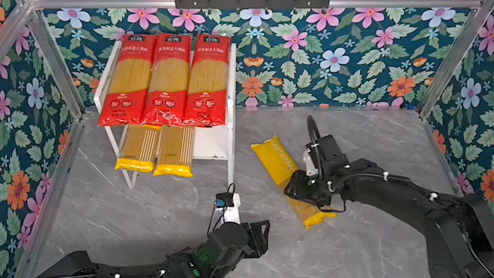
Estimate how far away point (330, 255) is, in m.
0.917
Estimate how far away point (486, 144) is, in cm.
97.9
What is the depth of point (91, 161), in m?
1.105
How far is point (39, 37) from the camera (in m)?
1.025
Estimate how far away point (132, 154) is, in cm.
88.4
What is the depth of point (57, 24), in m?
1.027
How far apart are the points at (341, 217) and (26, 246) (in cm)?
85.8
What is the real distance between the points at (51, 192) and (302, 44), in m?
0.871
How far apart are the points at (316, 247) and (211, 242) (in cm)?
39.2
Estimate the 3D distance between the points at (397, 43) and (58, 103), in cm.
106.7
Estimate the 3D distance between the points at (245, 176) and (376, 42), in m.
0.557
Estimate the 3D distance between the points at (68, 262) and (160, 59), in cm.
50.4
